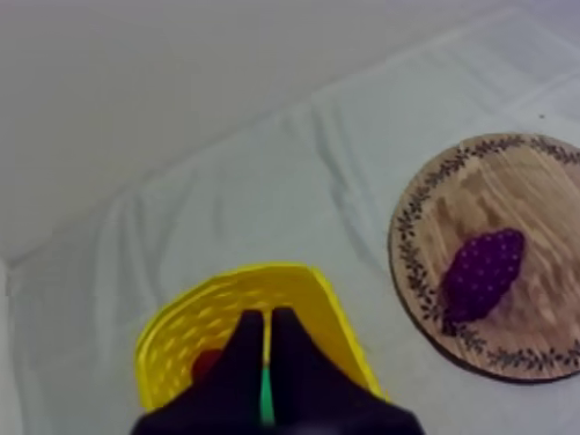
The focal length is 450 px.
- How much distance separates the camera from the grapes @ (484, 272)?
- 42.9 cm from the camera.
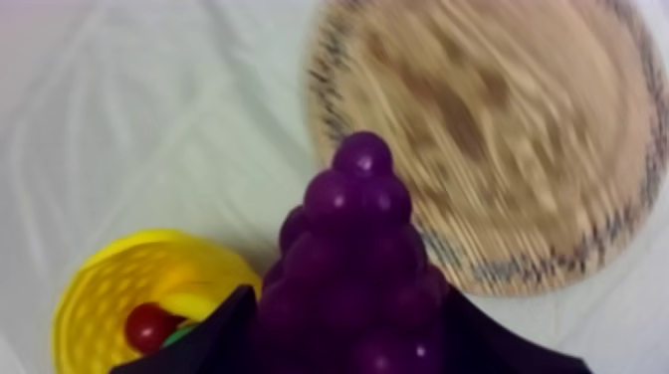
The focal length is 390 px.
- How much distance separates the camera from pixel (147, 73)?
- 36.2 cm from the camera.
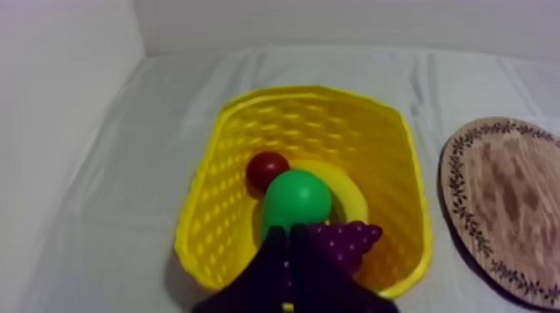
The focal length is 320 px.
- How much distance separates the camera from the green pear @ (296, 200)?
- 30.3 cm from the camera.
